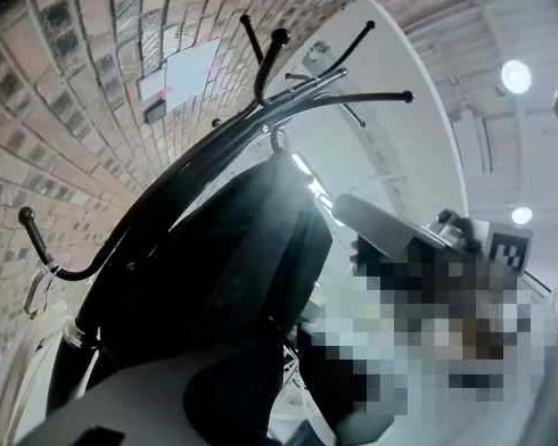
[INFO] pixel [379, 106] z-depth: 121.5cm.
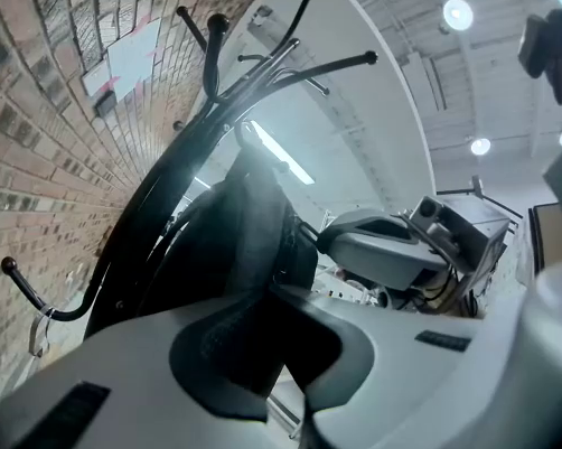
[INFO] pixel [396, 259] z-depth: 10.2cm.
